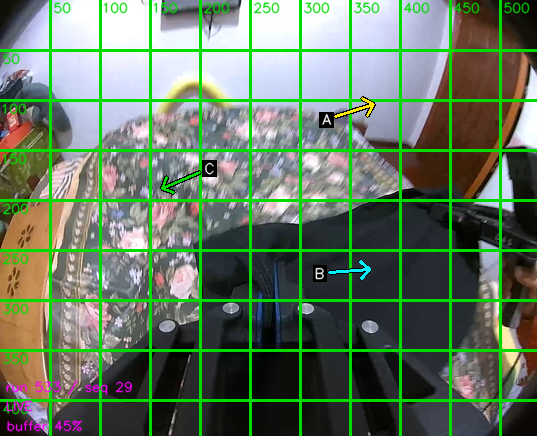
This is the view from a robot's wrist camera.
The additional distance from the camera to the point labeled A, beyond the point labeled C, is 1033 mm.
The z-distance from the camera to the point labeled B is 187 mm.
